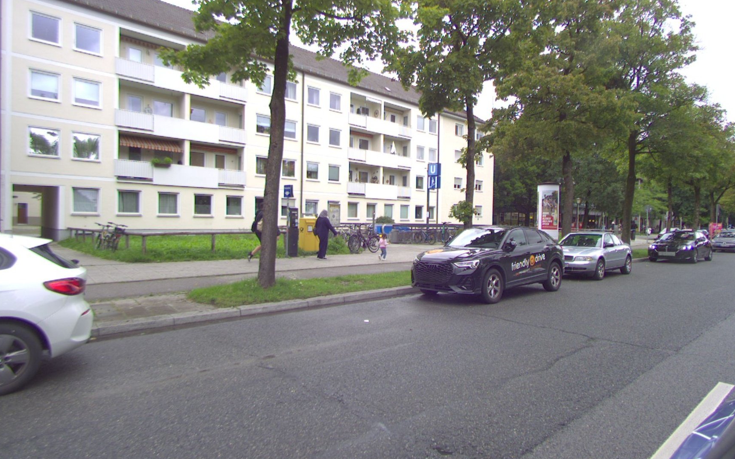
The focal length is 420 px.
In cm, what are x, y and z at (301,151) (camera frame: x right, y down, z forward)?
(-518, -589, 3325)

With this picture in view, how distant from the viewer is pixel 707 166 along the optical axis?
21.4m

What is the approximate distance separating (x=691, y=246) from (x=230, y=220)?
2615 cm

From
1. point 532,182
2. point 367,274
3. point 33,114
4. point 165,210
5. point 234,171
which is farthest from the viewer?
point 532,182

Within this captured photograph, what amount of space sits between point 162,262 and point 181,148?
17.6 meters

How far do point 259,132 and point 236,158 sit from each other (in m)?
2.51

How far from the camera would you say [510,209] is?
60.5m

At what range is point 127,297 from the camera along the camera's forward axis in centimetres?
768

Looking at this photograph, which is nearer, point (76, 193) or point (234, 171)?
point (76, 193)

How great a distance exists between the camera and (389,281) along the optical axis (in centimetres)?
1028

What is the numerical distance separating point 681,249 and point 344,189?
23920mm

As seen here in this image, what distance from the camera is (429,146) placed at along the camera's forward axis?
143 ft

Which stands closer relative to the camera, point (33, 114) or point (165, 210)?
point (33, 114)

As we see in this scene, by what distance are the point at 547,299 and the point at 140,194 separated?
24566 millimetres

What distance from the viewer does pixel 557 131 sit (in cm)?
1733

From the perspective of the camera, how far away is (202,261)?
12310mm

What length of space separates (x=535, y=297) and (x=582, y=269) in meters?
4.12

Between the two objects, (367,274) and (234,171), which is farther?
(234,171)

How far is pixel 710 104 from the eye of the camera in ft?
64.0

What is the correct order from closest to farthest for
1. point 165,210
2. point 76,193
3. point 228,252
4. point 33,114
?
point 228,252, point 33,114, point 76,193, point 165,210

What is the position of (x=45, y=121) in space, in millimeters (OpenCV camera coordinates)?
(-17165, -5555, 22401)

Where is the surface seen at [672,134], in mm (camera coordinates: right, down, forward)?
(13691, -4096, 18995)

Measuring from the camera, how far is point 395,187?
40.3m
